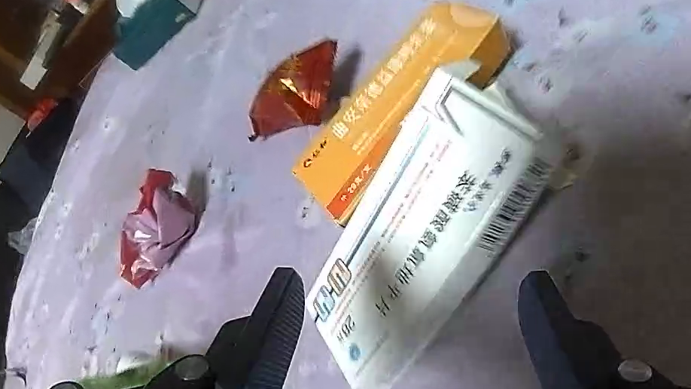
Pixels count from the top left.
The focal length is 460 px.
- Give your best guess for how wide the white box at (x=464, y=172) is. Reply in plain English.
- 0.052 meters, roughly.
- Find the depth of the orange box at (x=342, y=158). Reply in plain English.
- Depth: 0.191 meters.
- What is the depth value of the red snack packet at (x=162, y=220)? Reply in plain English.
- Approximately 0.258 meters.
